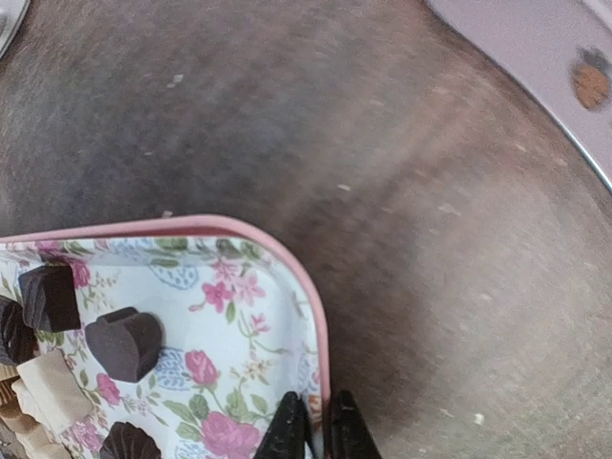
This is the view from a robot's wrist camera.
Seen from the gripper's frame, the fingertips reach the tray @ (234,310) by moving 2.6 centimeters left, 2.7 centimeters up and 1.5 centimeters forward.
